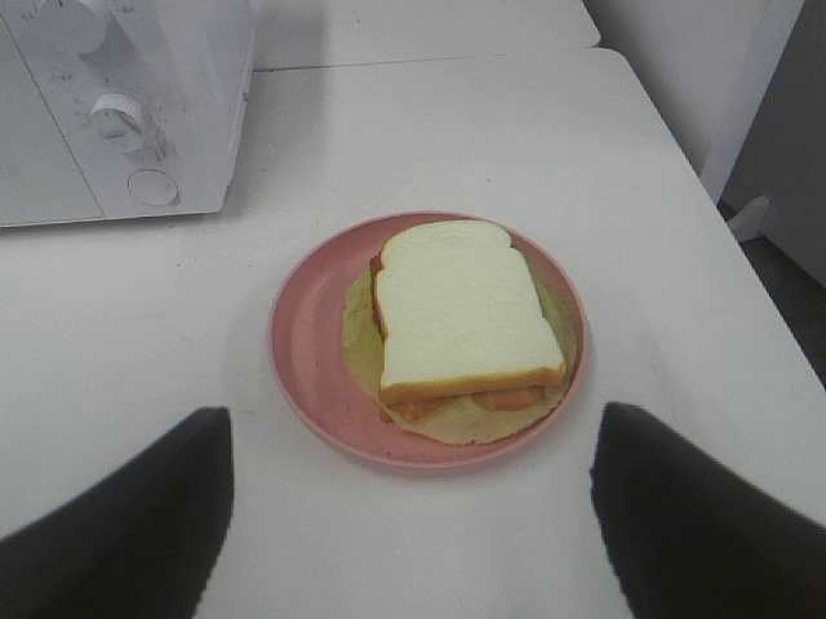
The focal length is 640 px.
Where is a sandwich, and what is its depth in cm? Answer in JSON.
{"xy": [462, 342], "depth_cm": 38.3}
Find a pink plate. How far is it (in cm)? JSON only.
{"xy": [311, 373], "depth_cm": 42.3}
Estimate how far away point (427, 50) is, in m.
0.709
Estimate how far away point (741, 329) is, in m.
0.440
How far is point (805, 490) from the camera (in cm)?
36.2
